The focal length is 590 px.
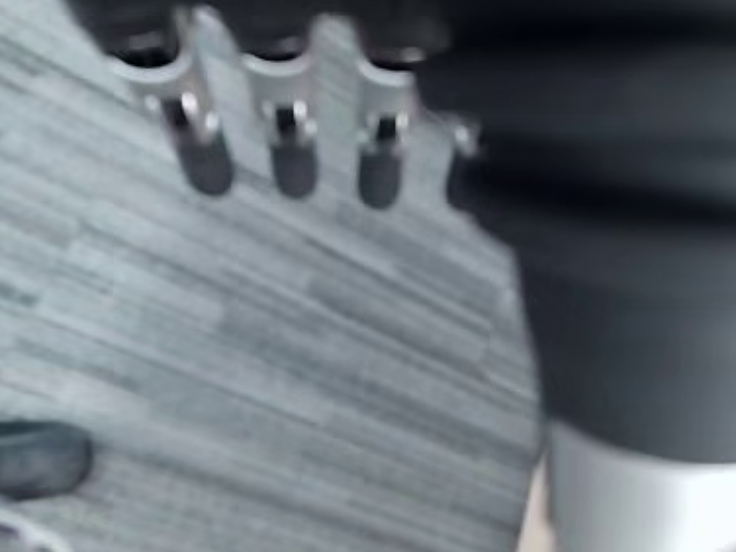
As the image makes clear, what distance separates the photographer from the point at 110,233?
1.919 ft

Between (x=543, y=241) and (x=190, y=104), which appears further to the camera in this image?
(x=190, y=104)

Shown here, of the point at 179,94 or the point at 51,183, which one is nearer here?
the point at 179,94

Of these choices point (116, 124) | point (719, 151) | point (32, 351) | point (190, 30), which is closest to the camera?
point (719, 151)

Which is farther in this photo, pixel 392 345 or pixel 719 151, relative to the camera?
pixel 392 345

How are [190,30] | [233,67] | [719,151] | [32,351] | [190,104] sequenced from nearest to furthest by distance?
[719,151] < [190,30] < [190,104] < [32,351] < [233,67]

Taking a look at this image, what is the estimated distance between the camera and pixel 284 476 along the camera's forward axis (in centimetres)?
60.3

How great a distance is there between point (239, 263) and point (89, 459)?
9.28 inches

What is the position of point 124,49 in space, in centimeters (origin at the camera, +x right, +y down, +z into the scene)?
(-4.3, -4.0, 10.8)

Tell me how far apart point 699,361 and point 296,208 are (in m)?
0.64

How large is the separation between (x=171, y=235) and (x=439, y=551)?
45.4 cm

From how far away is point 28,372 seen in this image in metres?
0.53

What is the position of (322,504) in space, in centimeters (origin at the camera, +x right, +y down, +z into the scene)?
(-4.9, 24.0, 61.3)

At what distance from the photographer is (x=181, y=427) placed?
1.881ft

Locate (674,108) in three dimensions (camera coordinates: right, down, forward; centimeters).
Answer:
(2.3, -1.2, 4.5)

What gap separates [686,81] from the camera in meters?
0.04

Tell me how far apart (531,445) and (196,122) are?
690mm

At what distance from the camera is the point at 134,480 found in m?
0.55

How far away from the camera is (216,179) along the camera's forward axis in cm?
17.8

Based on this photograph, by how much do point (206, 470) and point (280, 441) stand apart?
0.08m

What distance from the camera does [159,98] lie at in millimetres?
131

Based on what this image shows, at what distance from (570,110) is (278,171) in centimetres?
13.8

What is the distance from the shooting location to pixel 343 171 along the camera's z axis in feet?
2.33
